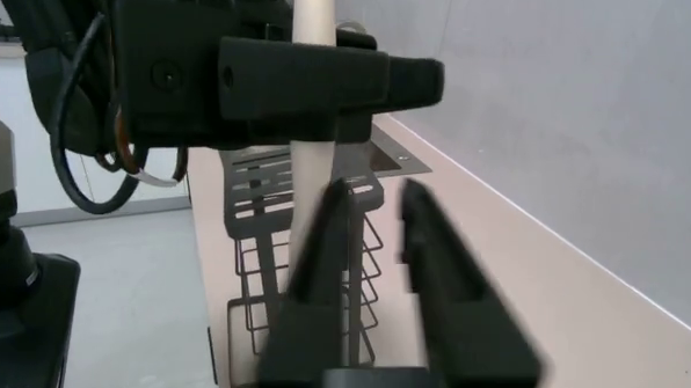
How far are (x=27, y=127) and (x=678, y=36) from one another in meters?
1.845

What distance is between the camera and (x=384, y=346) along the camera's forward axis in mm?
390

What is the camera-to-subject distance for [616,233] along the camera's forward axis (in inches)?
22.63

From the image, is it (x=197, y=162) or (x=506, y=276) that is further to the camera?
(x=197, y=162)

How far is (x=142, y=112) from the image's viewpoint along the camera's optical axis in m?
0.129

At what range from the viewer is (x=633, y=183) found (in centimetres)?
55.5

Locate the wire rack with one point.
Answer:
(256,263)

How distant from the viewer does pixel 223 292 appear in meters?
0.452

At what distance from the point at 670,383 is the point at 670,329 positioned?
7.9 centimetres

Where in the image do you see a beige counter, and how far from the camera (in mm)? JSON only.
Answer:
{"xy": [583, 316], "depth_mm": 423}

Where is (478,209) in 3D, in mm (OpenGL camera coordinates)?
(218, -25, -616)

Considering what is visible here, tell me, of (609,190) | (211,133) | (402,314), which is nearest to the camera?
(211,133)

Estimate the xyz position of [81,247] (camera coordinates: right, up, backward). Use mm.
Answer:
(-1089, -221, -1555)

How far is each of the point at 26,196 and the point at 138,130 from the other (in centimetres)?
183.2

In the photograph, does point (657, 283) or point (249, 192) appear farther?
point (657, 283)

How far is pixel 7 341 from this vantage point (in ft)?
1.264

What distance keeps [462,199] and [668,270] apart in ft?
0.974

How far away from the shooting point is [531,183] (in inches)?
28.69

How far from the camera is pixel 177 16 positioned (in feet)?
0.424
